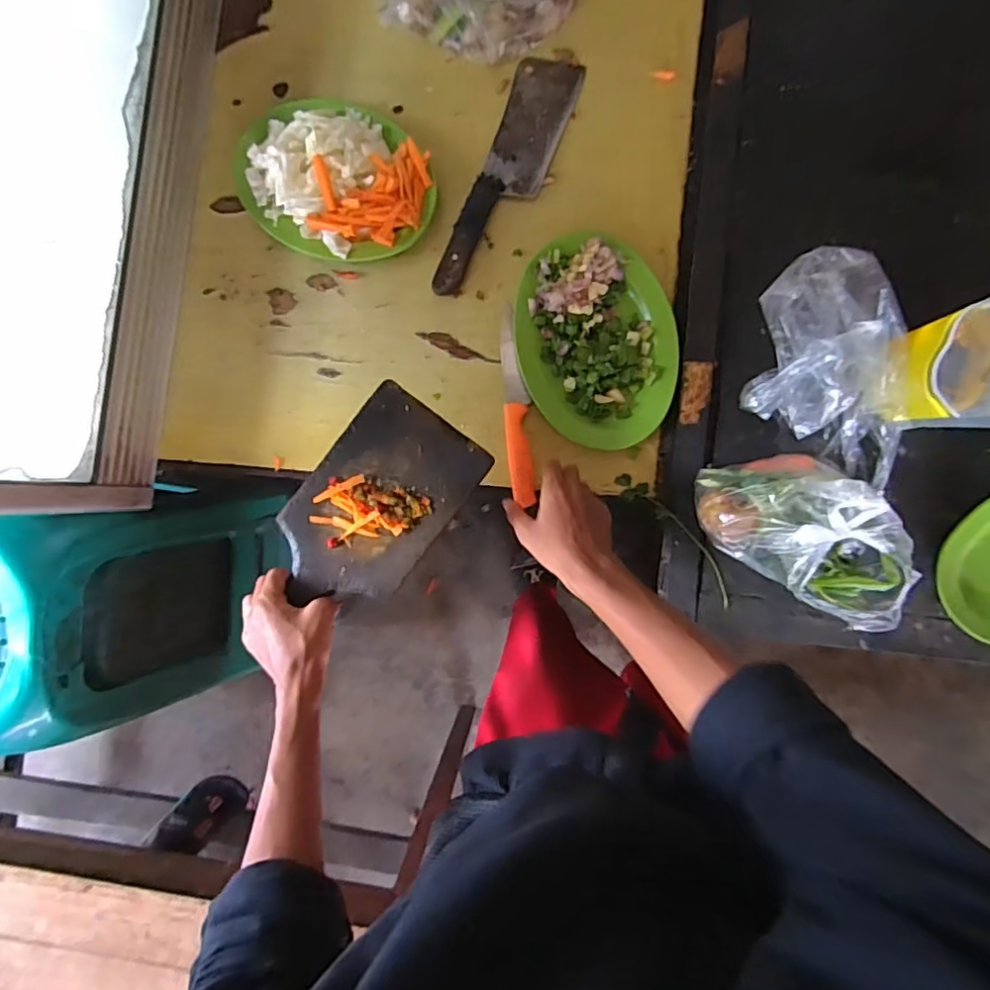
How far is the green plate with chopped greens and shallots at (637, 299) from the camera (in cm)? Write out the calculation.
Opposite edges: (604, 236), (603, 451)
Actual size across the view ~ 24.2 cm
Size in pixels = sqrt((604 - 603)**2 + (451 - 236)**2) = 215 px
Focal length ~ 570 px
Depth = focal length * actual size / size in pixels = 570 * 24.2 / 215 = 64.2 cm
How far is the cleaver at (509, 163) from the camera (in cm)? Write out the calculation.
Opposite edges: (551, 59), (456, 295)
Actual size across the view ~ 29.4 cm
Size in pixels = sqrt((551 - 456)**2 + (295 - 59)**2) = 254 px
Depth = focal length * actual size / size in pixels = 570 * 29.4 / 254 = 66.0 cm
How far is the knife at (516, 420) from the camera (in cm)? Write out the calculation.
Opposite edges: (509, 309), (524, 508)
Actual size across the view ~ 23.5 cm
Size in pixels = sqrt((524 - 509)**2 + (508 - 309)**2) = 200 px
Depth = focal length * actual size / size in pixels = 570 * 23.5 / 200 = 67.0 cm
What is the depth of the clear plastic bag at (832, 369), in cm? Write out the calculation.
Opposite edges: (845, 246), (847, 474)
Actual size across the view ~ 23.5 cm
Size in pixels = sqrt((847 - 845)**2 + (474 - 246)**2) = 228 px
Depth = focal length * actual size / size in pixels = 570 * 23.5 / 228 = 58.8 cm
